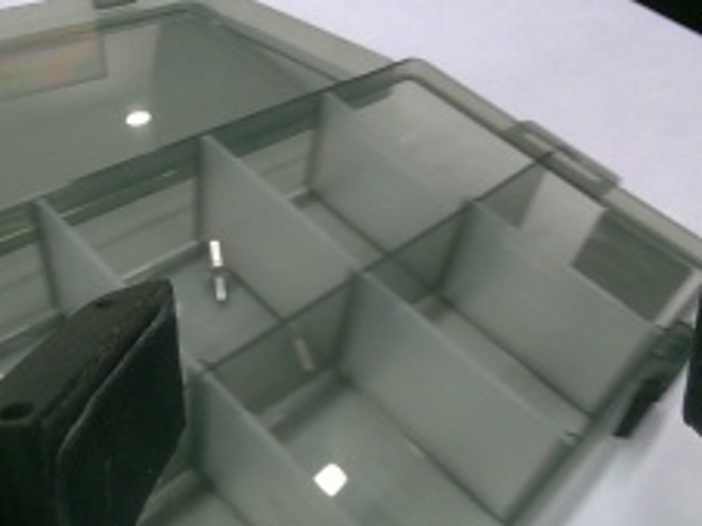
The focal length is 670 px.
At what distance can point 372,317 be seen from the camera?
170mm

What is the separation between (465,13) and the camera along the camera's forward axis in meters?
0.384

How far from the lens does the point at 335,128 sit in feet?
0.729

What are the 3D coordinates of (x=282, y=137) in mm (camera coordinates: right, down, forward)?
(-22, -41, 221)

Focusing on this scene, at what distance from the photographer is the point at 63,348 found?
7.3 centimetres

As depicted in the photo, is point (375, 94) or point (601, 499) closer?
point (601, 499)

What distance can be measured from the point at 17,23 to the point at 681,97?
1.085ft

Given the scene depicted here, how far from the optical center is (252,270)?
20.1 cm

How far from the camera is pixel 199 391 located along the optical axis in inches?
5.51

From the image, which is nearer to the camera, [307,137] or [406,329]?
[406,329]

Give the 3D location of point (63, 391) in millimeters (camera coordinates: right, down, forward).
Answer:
(-27, 12, 63)

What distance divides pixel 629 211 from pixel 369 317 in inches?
4.01

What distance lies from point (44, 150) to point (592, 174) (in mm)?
187

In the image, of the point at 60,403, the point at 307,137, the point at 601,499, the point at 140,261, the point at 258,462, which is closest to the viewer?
the point at 60,403

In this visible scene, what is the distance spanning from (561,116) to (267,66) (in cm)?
14.3

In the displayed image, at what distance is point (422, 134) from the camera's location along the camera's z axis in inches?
9.89

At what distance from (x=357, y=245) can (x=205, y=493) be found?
101 millimetres

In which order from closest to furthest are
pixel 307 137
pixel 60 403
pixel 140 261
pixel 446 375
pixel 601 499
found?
pixel 60 403 → pixel 446 375 → pixel 601 499 → pixel 140 261 → pixel 307 137

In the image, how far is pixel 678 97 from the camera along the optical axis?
0.365m

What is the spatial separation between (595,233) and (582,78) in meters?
0.163

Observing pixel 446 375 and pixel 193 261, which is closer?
pixel 446 375

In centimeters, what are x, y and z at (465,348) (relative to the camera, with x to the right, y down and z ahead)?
(3.6, 2.7, 20.9)

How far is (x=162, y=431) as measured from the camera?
0.085m
